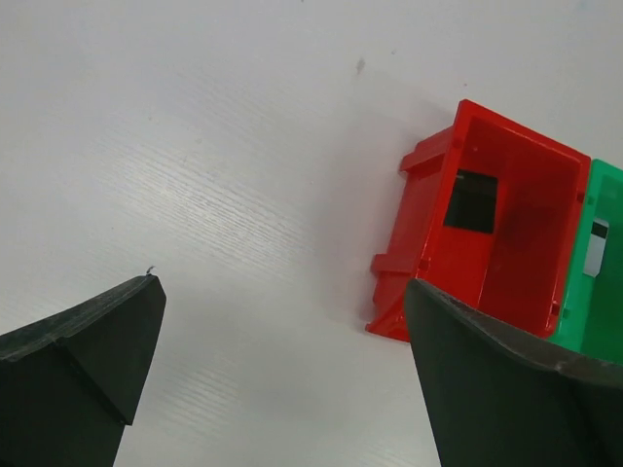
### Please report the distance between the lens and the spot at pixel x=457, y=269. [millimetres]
Roughly 378 millimetres from the viewpoint.

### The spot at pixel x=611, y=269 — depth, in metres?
The depth is 0.411 metres.

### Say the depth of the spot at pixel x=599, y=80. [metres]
That's 0.440 metres.

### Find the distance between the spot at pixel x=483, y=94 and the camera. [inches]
It's roughly 15.7 inches from the lens.

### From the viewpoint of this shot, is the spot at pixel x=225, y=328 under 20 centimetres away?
no

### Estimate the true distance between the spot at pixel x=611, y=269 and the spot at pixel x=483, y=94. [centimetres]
Just about 20.8 centimetres.

